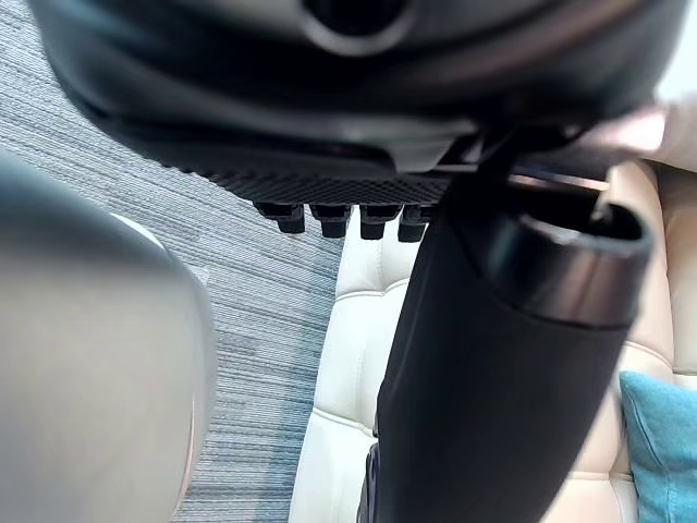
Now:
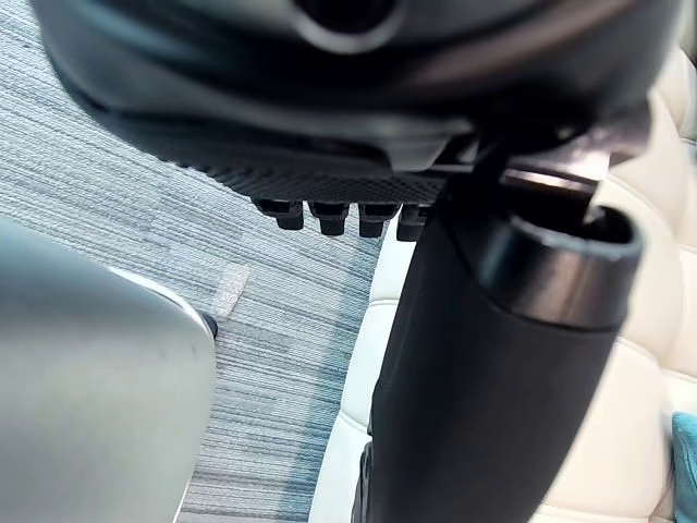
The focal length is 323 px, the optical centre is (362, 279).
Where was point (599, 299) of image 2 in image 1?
on the gripper
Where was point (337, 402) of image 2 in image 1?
[309, 402]
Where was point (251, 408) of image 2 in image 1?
[219, 414]
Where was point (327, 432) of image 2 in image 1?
[301, 433]
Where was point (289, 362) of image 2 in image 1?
[257, 364]
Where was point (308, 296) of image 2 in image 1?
[273, 297]
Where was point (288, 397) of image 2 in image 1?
[258, 400]
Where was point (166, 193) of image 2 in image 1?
[114, 195]
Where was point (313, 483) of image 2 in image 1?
[289, 487]
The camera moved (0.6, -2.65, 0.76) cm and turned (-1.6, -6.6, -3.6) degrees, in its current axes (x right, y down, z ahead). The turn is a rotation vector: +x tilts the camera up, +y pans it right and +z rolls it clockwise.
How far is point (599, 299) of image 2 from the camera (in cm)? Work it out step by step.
In image 1: it moves with the camera, so can't triangulate
Depth ≈ 4.5 cm
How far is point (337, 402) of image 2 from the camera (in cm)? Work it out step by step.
In image 1: (309, 402)
Lens distortion: small
Corrected for the turn = (309, 402) rotated by (1.6, 6.6, 3.6) degrees = (340, 388)
Shift in y = 388 − 402 = -14 px
Pixels from centre = 388 − 279 = 109 px
Depth = (focal length × move down − pixels from centre × move ahead) ÷ shift = (323 × (-2.65) − 109 × 0.76) ÷ (-14) = (-855.95 − 82.84) ÷ (-14) = -938.79 ÷ (-14) = 67.1 cm
